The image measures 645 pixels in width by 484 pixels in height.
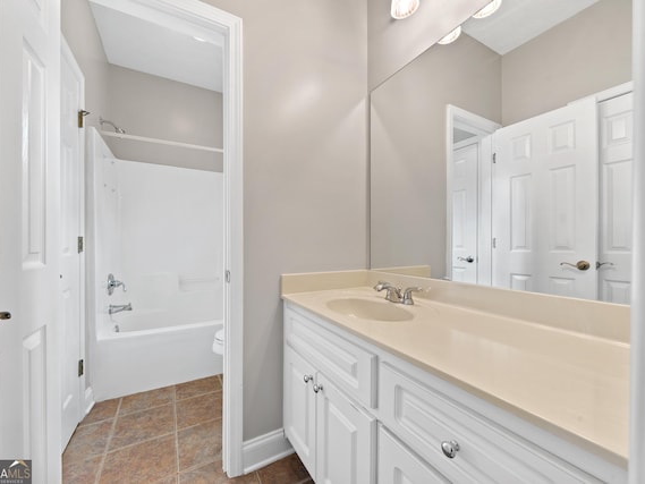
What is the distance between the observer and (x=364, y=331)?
0.86 meters

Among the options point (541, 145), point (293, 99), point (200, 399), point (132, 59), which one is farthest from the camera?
point (132, 59)

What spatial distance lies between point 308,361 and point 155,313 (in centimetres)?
214

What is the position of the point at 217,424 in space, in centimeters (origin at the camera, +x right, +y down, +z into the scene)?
(-60, 104, 161)

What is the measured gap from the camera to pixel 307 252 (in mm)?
1498

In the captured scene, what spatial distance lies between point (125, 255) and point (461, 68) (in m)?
2.94

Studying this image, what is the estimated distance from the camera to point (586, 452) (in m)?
0.42

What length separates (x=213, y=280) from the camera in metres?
3.05

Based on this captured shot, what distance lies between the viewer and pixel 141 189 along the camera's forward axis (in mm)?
2674

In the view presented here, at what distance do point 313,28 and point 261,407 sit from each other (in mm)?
1957

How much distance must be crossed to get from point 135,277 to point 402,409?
276cm

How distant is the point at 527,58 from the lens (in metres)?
0.99

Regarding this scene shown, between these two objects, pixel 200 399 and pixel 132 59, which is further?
pixel 132 59

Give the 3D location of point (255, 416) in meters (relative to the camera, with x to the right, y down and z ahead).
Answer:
(-0.32, 0.84, 1.35)

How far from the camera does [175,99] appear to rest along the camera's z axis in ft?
9.33

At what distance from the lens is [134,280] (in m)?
2.65

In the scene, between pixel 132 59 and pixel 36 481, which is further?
pixel 132 59

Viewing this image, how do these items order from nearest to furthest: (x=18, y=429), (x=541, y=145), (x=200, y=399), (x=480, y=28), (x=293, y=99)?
(x=18, y=429) → (x=541, y=145) → (x=480, y=28) → (x=293, y=99) → (x=200, y=399)

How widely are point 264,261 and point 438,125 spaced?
3.45ft

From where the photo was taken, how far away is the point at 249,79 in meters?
1.34

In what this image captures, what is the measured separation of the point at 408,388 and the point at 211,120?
3.18 metres

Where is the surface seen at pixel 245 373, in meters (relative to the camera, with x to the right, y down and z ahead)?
(-0.37, 0.62, 1.33)

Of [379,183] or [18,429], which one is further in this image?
[379,183]
